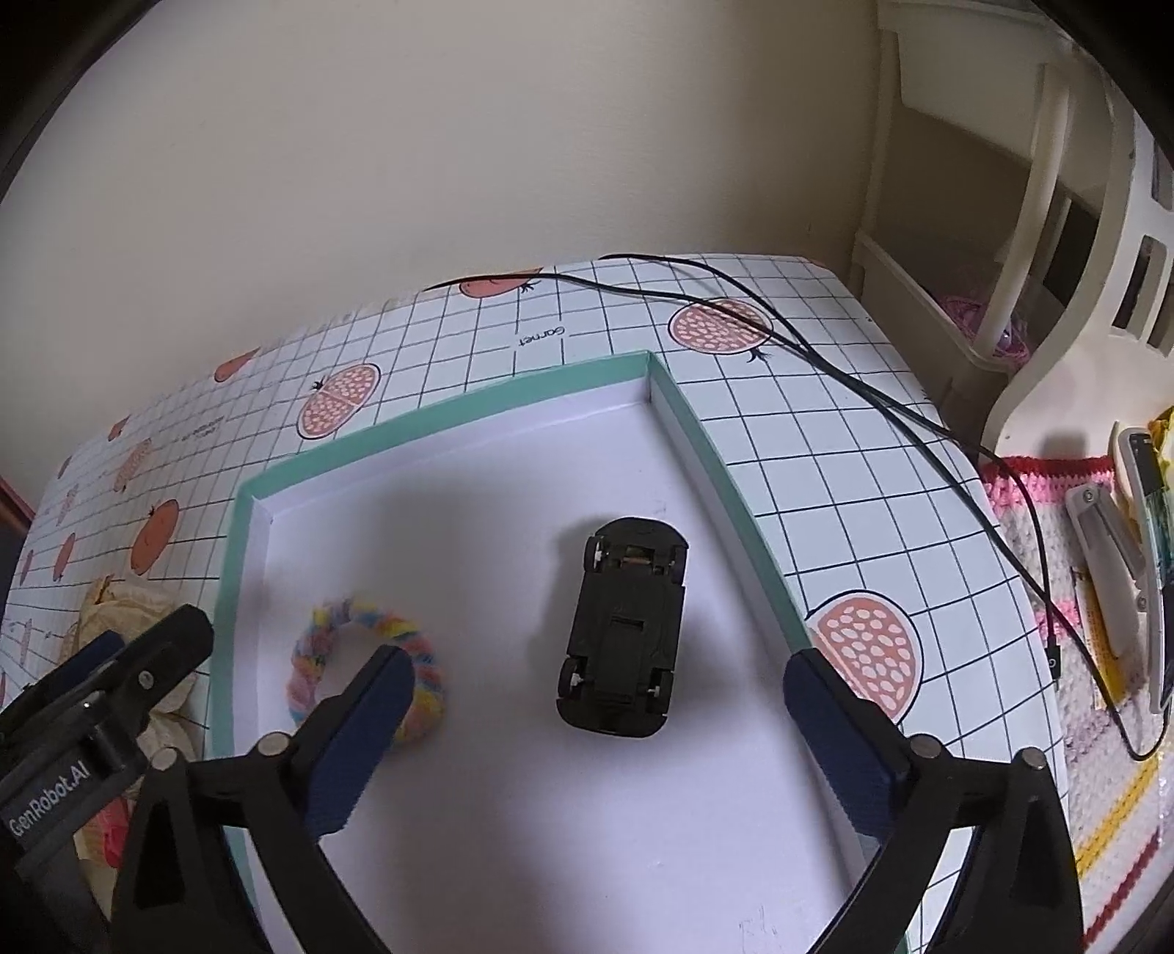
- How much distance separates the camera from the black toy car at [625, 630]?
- 137 millimetres from the camera.
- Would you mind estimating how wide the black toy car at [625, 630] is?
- Close to 34 millimetres.
